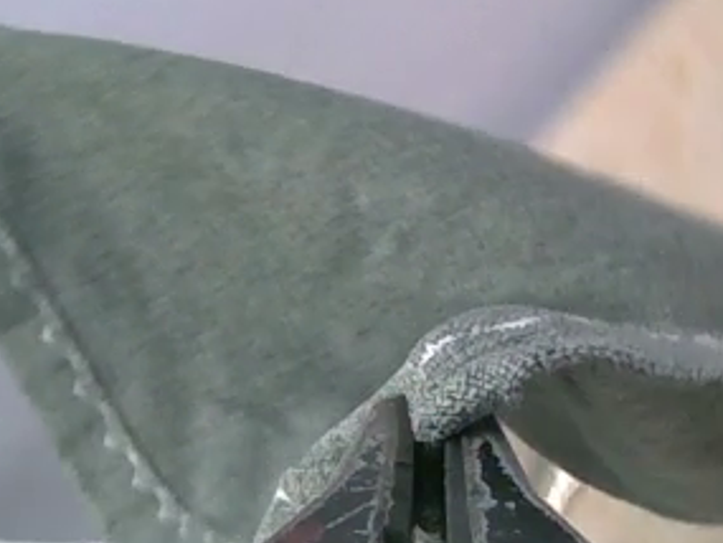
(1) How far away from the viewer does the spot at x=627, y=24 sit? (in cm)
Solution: Approx. 113.1 cm.
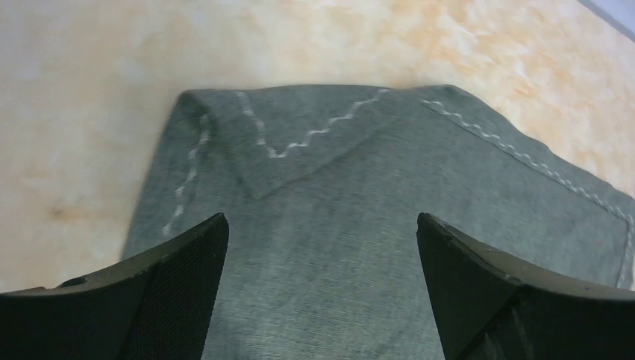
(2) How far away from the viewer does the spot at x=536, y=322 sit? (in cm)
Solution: Approx. 6.6 cm.
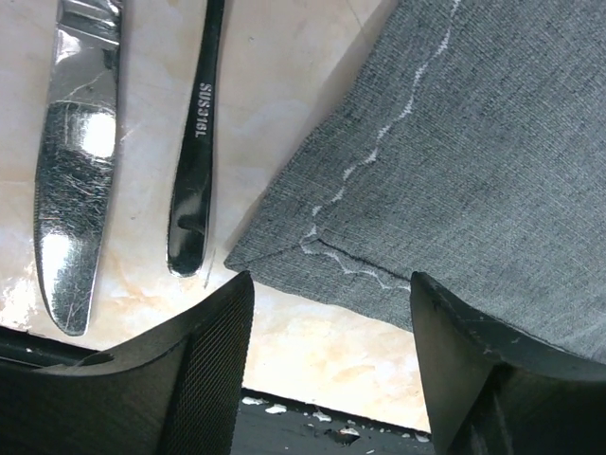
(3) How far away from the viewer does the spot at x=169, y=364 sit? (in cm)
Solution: Approx. 7.2 cm.
